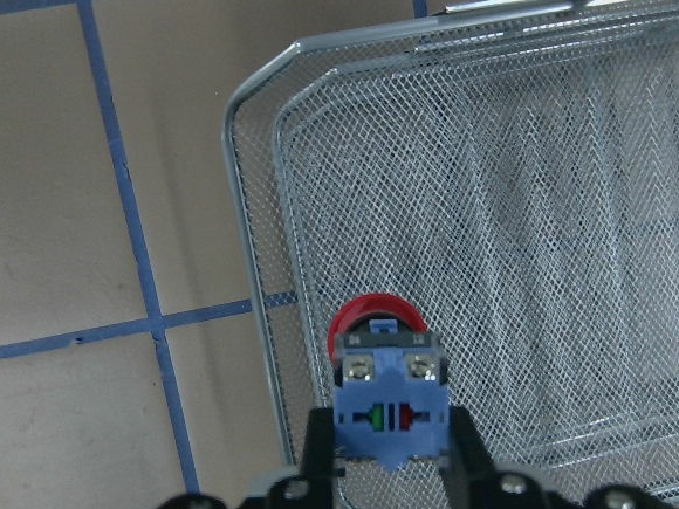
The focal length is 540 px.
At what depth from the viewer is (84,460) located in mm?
416

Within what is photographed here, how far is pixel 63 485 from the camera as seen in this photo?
1.368ft

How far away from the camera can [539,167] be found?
401mm

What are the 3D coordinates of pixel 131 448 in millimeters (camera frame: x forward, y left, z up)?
(418, 158, -148)

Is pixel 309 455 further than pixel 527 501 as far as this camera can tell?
Yes

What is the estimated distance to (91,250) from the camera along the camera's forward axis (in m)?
0.399

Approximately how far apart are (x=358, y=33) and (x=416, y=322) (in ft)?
0.384

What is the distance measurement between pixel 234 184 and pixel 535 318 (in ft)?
0.869

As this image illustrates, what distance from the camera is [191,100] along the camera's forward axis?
393mm

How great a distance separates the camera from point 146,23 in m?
0.385

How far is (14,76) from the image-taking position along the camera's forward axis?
1.253 ft

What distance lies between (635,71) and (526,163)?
0.108 metres

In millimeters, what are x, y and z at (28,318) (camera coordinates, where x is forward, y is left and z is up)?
(401, 227, -47)

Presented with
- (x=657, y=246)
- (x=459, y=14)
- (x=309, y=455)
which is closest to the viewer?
(x=309, y=455)

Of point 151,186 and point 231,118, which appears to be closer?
point 231,118

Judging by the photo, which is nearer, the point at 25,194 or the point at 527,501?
the point at 527,501

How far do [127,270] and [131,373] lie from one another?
0.078 metres

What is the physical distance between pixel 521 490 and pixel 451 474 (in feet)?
0.111

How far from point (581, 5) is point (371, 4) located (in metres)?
0.204

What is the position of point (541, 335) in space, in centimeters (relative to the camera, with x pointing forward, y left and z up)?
(40.8, -15.2, -6.1)

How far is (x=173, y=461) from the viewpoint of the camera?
1.384 feet

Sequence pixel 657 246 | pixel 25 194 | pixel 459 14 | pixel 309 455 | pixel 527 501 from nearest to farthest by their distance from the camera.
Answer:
1. pixel 527 501
2. pixel 309 455
3. pixel 459 14
4. pixel 25 194
5. pixel 657 246

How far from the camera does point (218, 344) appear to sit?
16.31 inches
